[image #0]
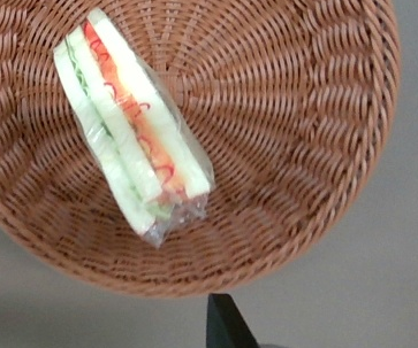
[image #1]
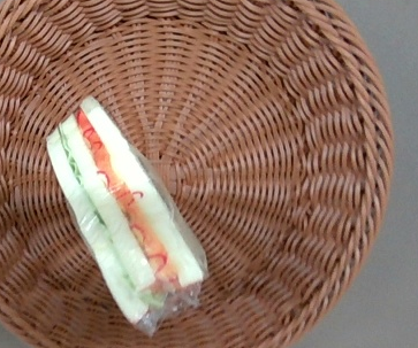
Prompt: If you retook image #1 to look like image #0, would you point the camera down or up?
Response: Down

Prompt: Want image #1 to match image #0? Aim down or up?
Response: Down

